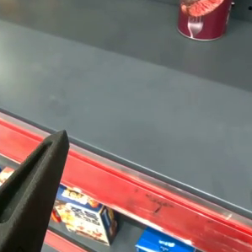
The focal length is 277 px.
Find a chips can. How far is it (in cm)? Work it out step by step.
Position in the image: (204, 17)
Edges: (178, 18), (228, 18)
Size in the image = 228 - 178 = 50 px
Actual size: about 6.5 cm
Depth = focal length * actual size / size in the image = 277 * 6.5 / 50 = 36.0 cm
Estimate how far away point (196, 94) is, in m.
0.299
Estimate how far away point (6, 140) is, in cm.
27.0
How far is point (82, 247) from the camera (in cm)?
54.2
